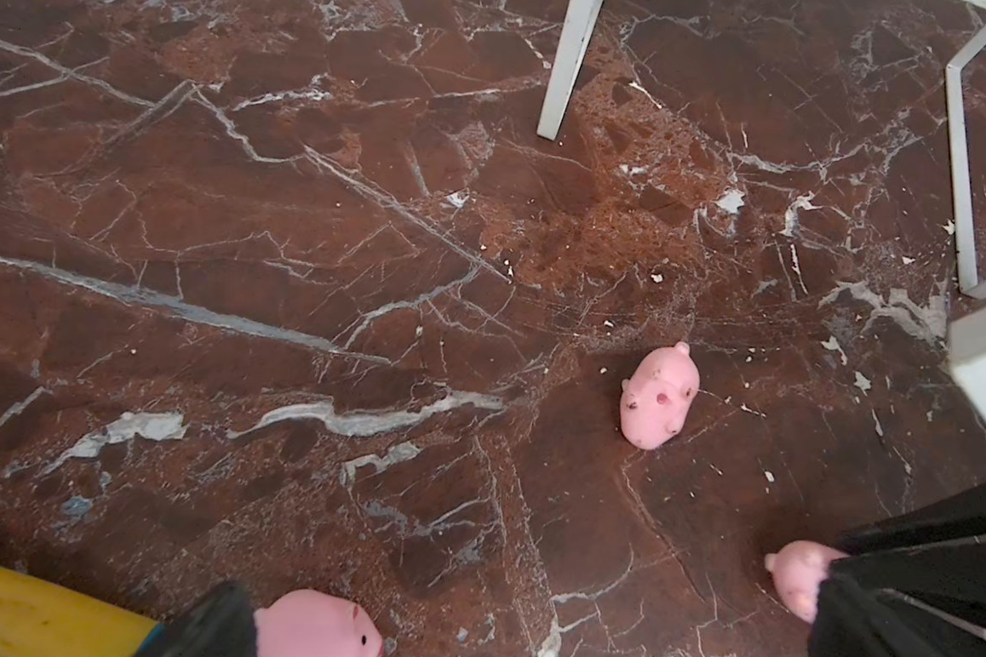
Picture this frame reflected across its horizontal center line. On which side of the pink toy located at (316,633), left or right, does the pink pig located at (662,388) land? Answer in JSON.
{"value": "right"}
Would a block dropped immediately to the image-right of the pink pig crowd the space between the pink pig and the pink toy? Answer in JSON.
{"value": "no"}
